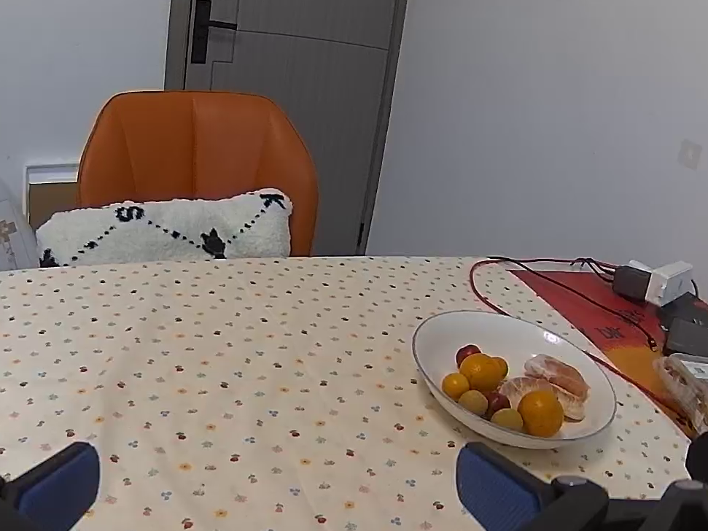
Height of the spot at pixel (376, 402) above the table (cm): 0.0
